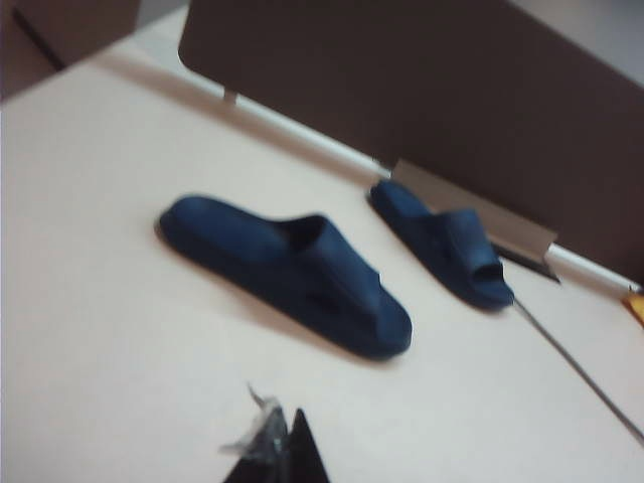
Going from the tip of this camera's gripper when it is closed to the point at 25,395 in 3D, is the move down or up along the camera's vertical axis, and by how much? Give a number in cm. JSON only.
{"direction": "down", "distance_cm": 5.6}

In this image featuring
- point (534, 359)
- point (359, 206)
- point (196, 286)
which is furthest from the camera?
point (359, 206)

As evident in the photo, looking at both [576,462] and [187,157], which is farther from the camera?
[187,157]

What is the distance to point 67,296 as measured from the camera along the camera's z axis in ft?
1.146

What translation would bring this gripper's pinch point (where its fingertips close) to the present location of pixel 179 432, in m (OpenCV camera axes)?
(-0.092, 0.089, 0.212)

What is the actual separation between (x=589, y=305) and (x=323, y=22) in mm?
684

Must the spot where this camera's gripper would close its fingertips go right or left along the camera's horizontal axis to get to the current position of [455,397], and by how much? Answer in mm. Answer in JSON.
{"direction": "right", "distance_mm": 135}

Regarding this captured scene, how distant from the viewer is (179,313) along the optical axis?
0.385m

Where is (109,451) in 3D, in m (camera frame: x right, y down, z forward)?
(-0.134, 0.126, 0.278)

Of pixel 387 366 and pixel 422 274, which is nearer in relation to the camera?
pixel 387 366

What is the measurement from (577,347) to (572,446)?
0.761 feet

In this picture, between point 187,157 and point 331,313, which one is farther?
point 187,157

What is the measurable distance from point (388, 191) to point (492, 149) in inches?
10.38

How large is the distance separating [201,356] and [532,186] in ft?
2.574

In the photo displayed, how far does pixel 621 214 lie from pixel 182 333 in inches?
37.52

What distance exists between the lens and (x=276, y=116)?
34.52 inches

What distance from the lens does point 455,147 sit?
0.869m

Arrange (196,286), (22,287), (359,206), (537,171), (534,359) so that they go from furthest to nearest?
(537,171)
(359,206)
(534,359)
(196,286)
(22,287)

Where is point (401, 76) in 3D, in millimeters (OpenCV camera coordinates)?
(124, -287, 793)

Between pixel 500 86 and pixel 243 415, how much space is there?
0.716 metres

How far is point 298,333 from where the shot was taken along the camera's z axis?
43.2cm

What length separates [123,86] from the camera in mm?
672

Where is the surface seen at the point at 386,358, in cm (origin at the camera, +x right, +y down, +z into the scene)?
(5.7, 11.7, 46.2)

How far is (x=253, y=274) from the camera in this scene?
1.424 ft

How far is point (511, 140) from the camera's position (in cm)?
86.5

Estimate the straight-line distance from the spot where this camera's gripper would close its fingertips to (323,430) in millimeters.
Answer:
287

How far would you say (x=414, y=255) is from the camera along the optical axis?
2.232 feet
